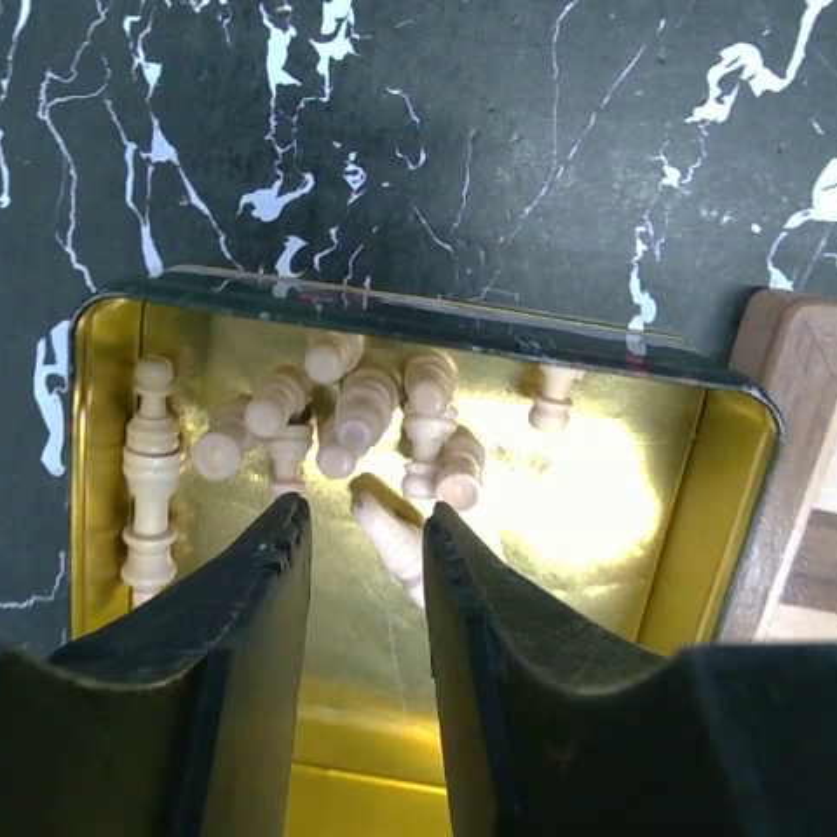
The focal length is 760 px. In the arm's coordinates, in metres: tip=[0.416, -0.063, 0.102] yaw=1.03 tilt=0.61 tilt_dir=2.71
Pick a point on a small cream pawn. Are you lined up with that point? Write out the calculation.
Small cream pawn: pixel (335, 349)
Where the gripper would land if lowered straight down: (379, 448)
Error right in the image ~ -0.013 m
Error up in the image ~ 0.023 m
Image right, in the arm's axes = (cos(yaw), sin(yaw)) = (cos(1.03), sin(1.03)) = (0.515, 0.857)
Image up, in the arm's axes = (-sin(yaw), cos(yaw)) = (-0.857, 0.515)
Move = error right * image right + error up * image up = -0.013 * (0.515, 0.857) + 0.023 * (-0.857, 0.515) = (-0.026, 0.001) m
New position = tip + move = (0.416, -0.063) + (-0.026, 0.001) = (0.390, -0.062) m
Length of the move = sqrt((-0.026)**2 + 0.001**2) = 0.026 m
Lined up (within 0.02 m)? 0.026 >= 0.02, so no
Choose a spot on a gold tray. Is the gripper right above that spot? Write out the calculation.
Gold tray: pixel (612, 513)
Where the gripper would land if lowered straight down: (379, 448)
Error right in the image ~ 0.070 m
Error up in the image ~ -0.031 m
Image right, in the arm's axes = (cos(yaw), sin(yaw)) = (cos(1.03), sin(1.03)) = (0.515, 0.857)
Image up, in the arm's axes = (-sin(yaw), cos(yaw)) = (-0.857, 0.515)
Move = error right * image right + error up * image up = 0.070 * (0.515, 0.857) + (-0.031) * (-0.857, 0.515) = (0.063, 0.044) m
New position = tip + move = (0.416, -0.063) + (0.063, 0.044) = (0.479, -0.019) m
Length of the move = sqrt(0.063**2 + 0.044**2) = 0.077 m
Lined up (within 0.02 m)? 0.077 >= 0.02, so no
